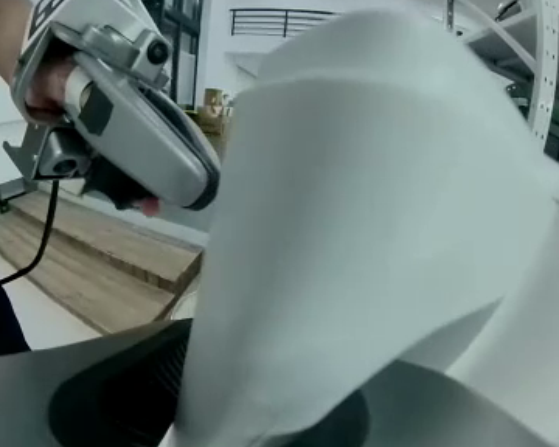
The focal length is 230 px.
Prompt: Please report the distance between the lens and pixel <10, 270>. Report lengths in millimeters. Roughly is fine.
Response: 884

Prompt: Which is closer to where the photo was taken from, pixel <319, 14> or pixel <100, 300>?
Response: pixel <100, 300>

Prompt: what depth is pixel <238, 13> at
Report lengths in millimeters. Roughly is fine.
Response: 5095

